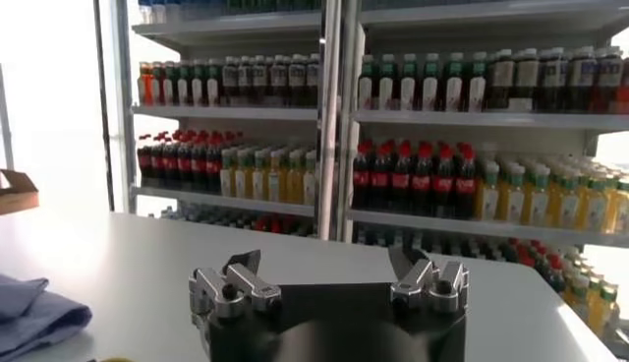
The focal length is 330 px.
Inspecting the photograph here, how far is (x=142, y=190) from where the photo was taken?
1447 millimetres

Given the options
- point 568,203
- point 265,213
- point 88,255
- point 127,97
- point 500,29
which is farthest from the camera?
point 127,97

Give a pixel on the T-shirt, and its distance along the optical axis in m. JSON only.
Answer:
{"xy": [29, 315], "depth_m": 0.372}

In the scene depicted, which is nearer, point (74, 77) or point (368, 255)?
point (368, 255)

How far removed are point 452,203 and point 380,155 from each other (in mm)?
291

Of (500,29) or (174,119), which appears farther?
(174,119)

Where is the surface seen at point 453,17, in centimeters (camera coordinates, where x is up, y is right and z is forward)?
(53.9, 43.7, 104.4)

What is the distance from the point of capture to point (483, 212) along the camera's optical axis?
3.490 ft

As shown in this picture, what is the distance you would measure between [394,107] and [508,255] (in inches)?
25.84

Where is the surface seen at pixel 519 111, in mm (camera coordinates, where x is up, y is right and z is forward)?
(233, 643, 1033)

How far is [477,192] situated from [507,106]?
29.1cm

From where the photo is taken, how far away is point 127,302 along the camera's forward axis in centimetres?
45.2

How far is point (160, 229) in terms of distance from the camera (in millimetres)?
728

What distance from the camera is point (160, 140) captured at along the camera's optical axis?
146.2cm

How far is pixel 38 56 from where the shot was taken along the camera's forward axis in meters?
2.361

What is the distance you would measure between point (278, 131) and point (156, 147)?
0.545m

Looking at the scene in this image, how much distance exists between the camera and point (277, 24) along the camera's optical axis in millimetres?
1197

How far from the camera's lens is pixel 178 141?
1.492 metres
